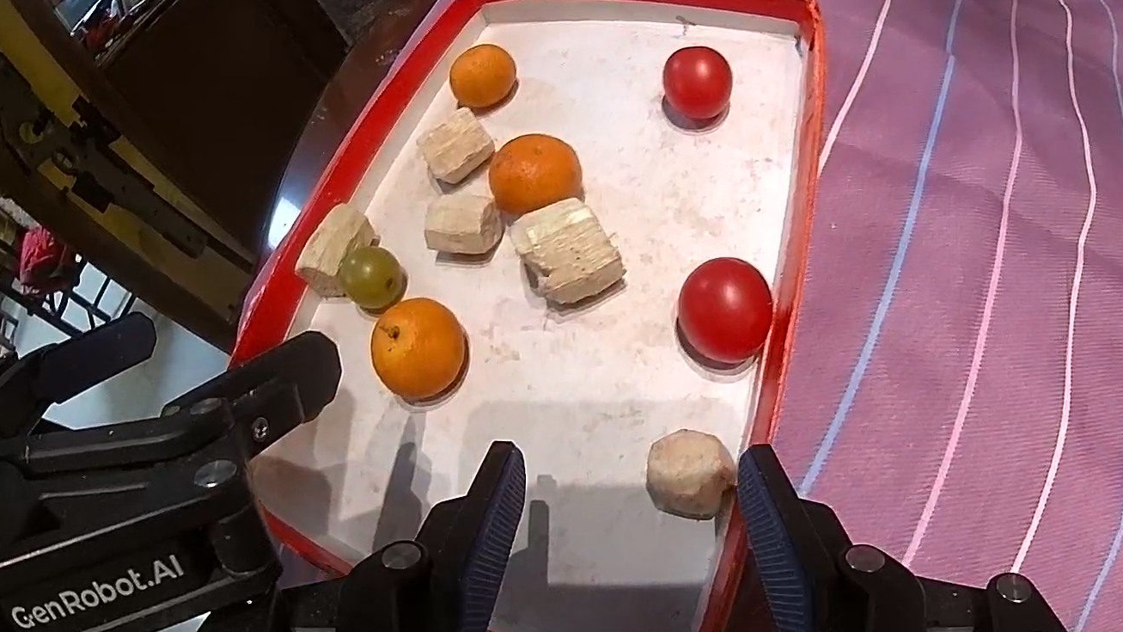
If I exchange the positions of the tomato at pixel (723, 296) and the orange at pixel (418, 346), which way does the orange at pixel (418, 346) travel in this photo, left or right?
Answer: right
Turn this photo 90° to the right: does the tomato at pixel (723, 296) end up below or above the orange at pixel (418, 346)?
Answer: below
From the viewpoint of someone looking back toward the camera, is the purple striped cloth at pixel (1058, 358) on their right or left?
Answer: left
